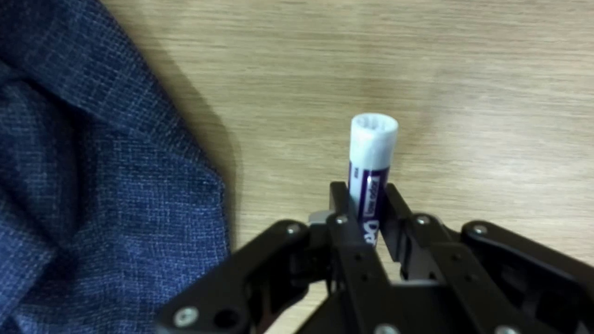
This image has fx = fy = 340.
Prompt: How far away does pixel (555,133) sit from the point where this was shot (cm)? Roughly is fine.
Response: 19 centimeters

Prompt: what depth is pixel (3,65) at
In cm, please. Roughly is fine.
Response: 17 centimeters

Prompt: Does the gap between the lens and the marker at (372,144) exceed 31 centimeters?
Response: no

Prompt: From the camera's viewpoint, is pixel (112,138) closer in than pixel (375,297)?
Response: no

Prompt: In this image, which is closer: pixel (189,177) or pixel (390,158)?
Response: pixel (390,158)

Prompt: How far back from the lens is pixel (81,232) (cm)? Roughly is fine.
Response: 21 centimeters

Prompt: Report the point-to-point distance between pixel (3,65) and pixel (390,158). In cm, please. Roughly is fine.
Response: 20 centimeters

